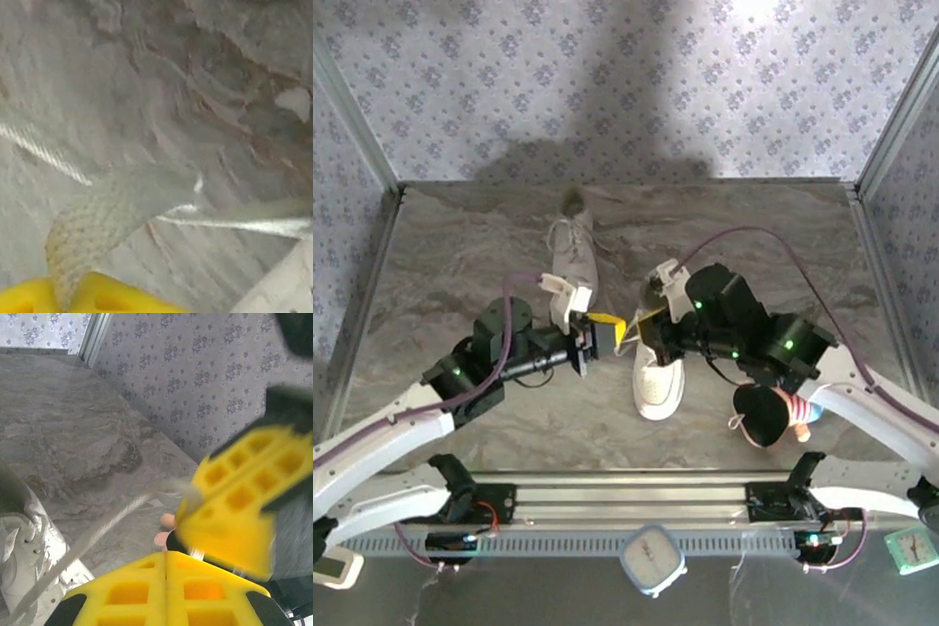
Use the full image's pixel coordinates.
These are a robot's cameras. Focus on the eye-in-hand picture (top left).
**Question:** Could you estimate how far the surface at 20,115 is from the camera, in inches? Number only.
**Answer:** 15.9

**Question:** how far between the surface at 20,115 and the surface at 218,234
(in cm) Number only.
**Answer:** 14.8

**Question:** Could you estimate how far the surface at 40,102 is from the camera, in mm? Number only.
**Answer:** 410

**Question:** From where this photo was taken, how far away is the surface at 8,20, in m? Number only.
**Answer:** 0.436

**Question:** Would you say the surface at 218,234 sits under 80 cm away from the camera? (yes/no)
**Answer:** Yes

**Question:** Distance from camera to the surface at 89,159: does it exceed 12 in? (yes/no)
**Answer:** Yes

